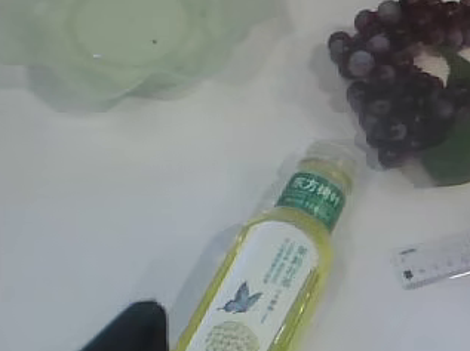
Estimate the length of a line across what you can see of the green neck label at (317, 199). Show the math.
True size ≈ 3.8 cm
Opposite edges: (288, 185), (342, 211)
Size in pixels = √((342 - 288)² + (211 - 185)²) = 60 px
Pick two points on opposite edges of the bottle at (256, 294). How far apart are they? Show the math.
True size ≈ 6.0 cm
Opposite edges: (216, 275), (309, 319)
Size in pixels = √((309 - 216)² + (319 - 275)²) = 103 px
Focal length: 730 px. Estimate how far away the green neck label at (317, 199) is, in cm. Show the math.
Depth = focal length × true size / size in pixels = 730 × 3.8 / 60 = 46.2 cm
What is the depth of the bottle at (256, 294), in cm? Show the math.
Depth = focal length × true size / size in pixels = 730 × 6.0 / 103 = 42.5 cm
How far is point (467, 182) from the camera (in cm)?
53.4
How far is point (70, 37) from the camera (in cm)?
55.8
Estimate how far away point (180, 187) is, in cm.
50.7
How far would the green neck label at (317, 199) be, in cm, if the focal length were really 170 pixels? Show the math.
Depth = focal length × true size / size in pixels = 170 × 3.8 / 60 = 10.8 cm
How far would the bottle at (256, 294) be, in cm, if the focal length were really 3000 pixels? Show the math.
Depth = focal length × true size / size in pixels = 3000 × 6.0 / 103 = 174.8 cm
